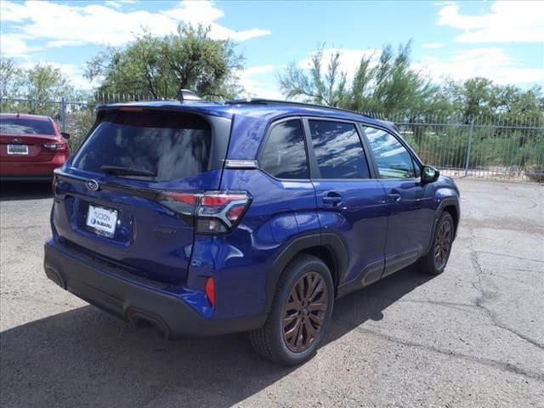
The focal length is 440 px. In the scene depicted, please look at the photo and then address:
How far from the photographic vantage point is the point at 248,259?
2529 millimetres

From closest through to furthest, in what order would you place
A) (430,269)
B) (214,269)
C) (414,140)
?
(214,269)
(430,269)
(414,140)

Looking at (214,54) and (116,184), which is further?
(214,54)

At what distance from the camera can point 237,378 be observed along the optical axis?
9.56 feet

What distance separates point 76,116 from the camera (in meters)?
14.3

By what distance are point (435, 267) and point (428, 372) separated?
2260 mm

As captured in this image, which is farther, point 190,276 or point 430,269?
point 430,269

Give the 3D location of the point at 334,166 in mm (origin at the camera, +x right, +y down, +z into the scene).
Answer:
(478, -290, 3363)

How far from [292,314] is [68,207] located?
1.76 metres

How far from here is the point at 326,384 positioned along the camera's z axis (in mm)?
2877

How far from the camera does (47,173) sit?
8.27 meters

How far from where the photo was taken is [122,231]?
2701mm

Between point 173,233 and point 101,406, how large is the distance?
3.70 ft

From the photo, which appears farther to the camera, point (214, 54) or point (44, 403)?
point (214, 54)

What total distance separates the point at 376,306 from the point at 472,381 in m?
1.31

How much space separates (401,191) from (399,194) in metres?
0.08

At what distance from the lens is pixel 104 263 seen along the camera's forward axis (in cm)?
282

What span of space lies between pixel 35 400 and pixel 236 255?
59.6 inches

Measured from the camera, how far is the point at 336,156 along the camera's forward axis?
3438mm

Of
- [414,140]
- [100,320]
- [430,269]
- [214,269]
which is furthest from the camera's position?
[414,140]

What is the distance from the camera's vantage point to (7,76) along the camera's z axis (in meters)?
33.3

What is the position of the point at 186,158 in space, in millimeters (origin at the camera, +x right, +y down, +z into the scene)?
(-498, -265, 2562)

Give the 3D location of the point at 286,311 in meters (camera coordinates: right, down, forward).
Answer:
(0.10, 0.72, 2.95)
